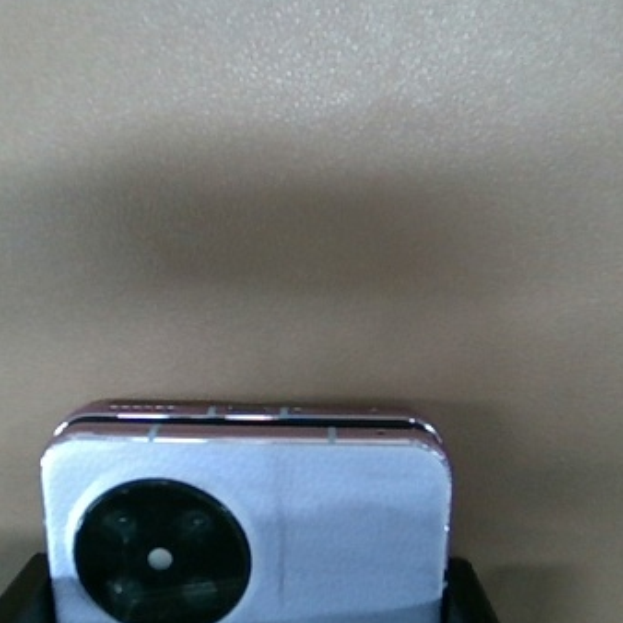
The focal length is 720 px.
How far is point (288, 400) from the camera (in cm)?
13.9
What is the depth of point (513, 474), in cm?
13.9
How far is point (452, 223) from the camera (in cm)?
12.9
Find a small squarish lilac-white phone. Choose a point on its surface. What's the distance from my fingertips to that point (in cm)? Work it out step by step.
Where the fingertips would meet: at (252, 582), depth ≈ 16.4 cm
Small squarish lilac-white phone: at (247, 553), depth ≈ 12.8 cm
Forward = object depth − fingertip depth = 12.8 − 16.4 = -3.6 cm
Right of the fingertips ≈ 0.2 cm
Down from the fingertips ≈ -1.9 cm
Total distance = √(forward² + right² + down²) = √((-3.6)² + 0.2² + (-1.9)²) = 4.1 cm
